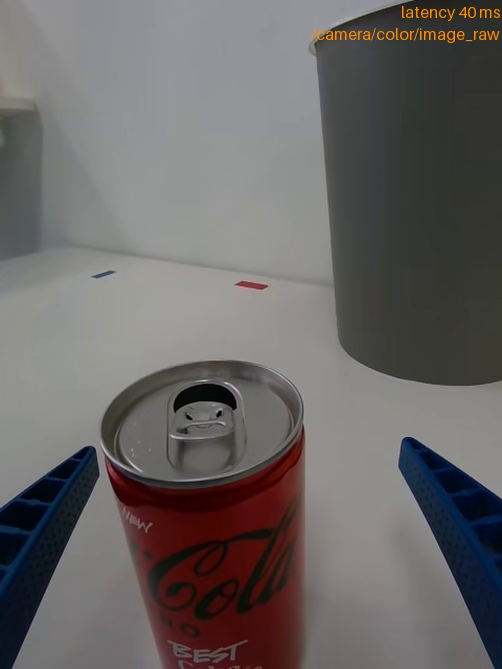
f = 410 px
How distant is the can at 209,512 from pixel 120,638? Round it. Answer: That's roughly 11 centimeters.
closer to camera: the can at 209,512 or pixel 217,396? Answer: The nearer one is the can at 209,512.
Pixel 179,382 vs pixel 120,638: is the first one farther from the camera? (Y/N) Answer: N
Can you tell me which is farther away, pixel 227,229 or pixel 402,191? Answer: Pixel 227,229 is the more distant one.
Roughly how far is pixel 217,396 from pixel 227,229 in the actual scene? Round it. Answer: Approximately 50 centimeters.
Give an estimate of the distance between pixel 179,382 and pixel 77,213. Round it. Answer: They're about 77 centimeters apart.
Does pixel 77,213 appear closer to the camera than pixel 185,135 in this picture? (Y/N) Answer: N
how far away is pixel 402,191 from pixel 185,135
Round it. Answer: Just about 41 centimeters.
